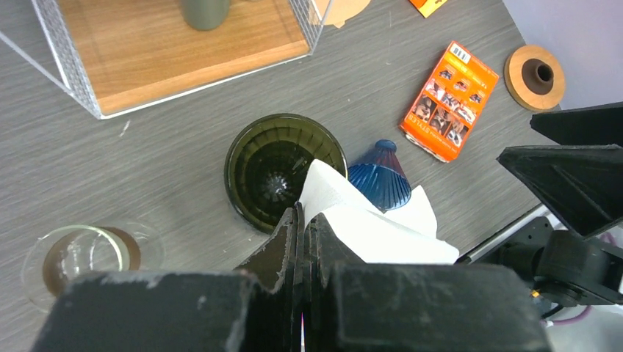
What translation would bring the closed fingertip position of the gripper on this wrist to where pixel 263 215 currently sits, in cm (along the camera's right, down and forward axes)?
(-3.9, 1.6, 12.9)

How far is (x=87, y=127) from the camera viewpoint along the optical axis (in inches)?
15.54

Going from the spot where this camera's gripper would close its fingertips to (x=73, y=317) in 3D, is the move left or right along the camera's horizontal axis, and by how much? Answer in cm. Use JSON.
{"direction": "left", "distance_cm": 2.0}

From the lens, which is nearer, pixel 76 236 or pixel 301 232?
pixel 301 232

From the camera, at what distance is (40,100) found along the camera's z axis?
38.7 centimetres

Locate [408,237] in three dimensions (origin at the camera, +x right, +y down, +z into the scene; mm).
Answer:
(52, 33, 171)

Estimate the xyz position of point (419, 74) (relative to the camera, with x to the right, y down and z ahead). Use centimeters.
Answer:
(17.7, -16.7, 51.6)

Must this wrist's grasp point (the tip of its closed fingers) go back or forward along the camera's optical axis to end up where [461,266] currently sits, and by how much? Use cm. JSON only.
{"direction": "back", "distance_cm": 11.4}

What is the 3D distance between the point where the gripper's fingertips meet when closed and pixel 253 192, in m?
0.15

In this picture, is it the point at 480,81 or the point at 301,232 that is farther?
the point at 480,81

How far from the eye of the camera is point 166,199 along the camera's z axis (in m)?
0.40

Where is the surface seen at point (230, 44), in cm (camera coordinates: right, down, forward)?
(-11.3, -18.4, 44.0)

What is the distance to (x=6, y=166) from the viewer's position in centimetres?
36.9

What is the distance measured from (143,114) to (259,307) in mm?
439

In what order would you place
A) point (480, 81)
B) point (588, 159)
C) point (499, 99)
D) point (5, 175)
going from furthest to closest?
1. point (499, 99)
2. point (480, 81)
3. point (5, 175)
4. point (588, 159)

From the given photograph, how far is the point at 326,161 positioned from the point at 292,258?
21.0cm

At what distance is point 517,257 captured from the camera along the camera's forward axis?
0.45m

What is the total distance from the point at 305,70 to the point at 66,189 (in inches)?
13.68

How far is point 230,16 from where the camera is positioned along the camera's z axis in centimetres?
44.6

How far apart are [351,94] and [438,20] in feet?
0.72

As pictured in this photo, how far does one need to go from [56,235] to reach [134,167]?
15.4 cm

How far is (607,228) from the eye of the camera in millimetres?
207

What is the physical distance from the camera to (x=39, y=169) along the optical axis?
376 mm

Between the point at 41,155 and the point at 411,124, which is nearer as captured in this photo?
the point at 41,155

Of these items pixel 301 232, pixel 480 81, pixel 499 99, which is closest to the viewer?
pixel 301 232

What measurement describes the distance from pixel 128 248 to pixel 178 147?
0.542ft

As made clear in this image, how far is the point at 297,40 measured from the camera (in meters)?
0.46
